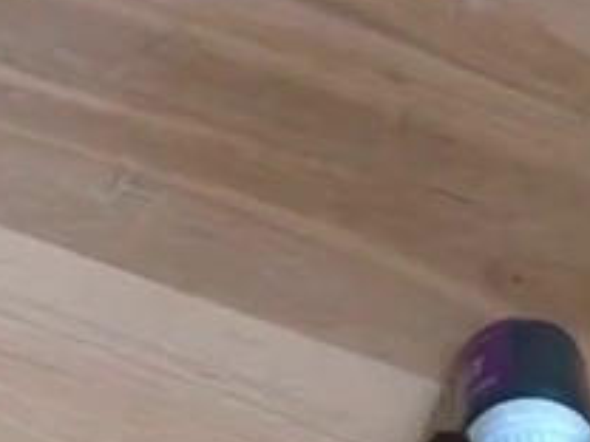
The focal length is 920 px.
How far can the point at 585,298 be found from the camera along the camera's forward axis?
12.7cm

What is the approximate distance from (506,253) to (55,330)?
0.224ft

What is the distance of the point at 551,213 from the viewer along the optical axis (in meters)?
0.12

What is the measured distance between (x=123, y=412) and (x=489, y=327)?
0.192 ft

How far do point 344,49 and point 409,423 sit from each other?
57 millimetres

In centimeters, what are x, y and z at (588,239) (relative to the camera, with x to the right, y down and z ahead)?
(4.1, 0.2, 12.4)

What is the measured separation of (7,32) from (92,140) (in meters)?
0.02

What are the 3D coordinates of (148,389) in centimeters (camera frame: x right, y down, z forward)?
(-2.2, 2.6, 14.5)

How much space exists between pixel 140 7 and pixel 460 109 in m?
0.04

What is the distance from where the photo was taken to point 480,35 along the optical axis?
0.12 m

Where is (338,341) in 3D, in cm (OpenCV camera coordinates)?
(0.7, 1.8, 13.6)

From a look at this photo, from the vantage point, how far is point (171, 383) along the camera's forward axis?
144 mm

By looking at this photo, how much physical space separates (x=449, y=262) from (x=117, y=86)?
5.1 cm

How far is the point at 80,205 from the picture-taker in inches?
5.39

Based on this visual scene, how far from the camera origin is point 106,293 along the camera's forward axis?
0.14 metres

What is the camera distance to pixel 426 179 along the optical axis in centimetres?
12.6

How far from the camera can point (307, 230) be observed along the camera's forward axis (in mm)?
132

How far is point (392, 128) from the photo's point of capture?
0.410 feet
